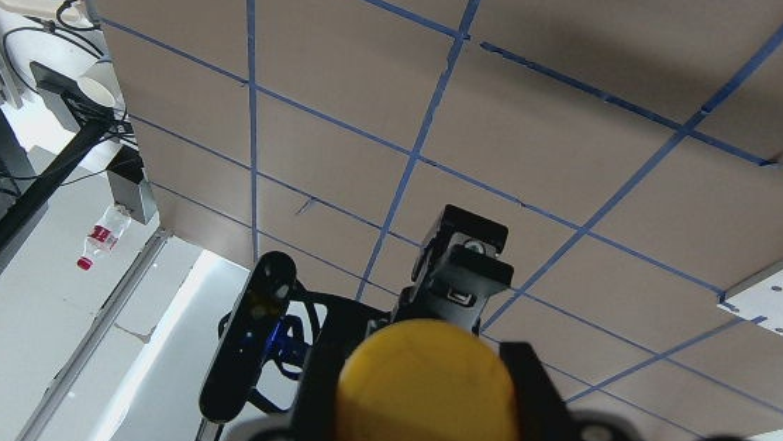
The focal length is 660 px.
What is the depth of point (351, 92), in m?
0.81
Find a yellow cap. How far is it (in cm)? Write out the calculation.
Location: (426, 393)
Endpoints: (337, 402), (514, 402)
Apparent span = 514 - 337 = 177 px
Actual span ≈ 3.6 cm
Distance from the camera = focal length * actual span / apparent span = 660 * 3.6 / 177 = 13.4 cm
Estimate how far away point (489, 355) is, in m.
0.14
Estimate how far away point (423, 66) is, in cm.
72.1
